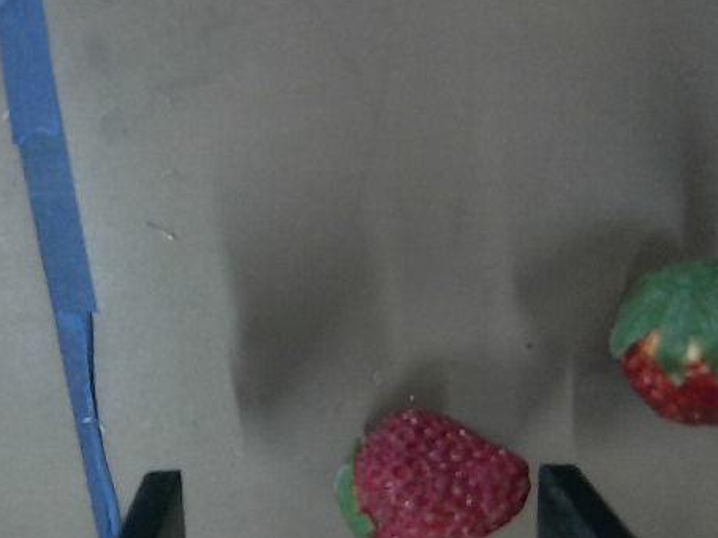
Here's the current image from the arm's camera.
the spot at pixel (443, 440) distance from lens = 0.15 m
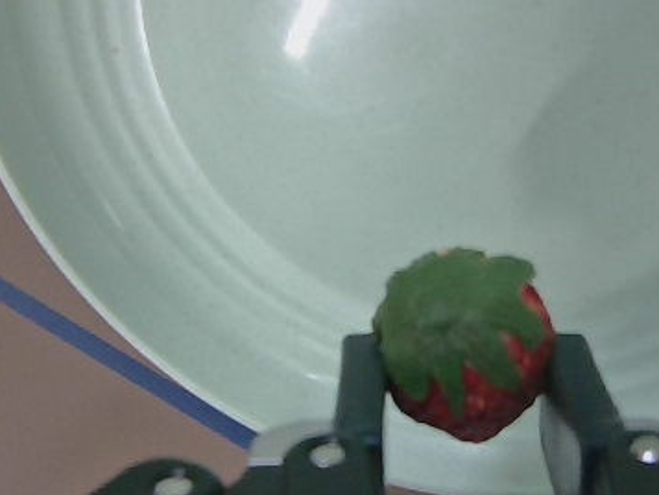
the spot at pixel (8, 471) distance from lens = 0.32 m
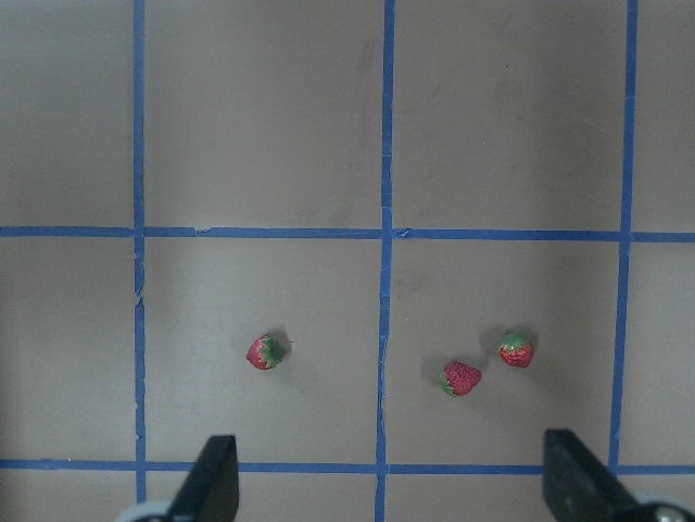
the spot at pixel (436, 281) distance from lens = 0.50 m
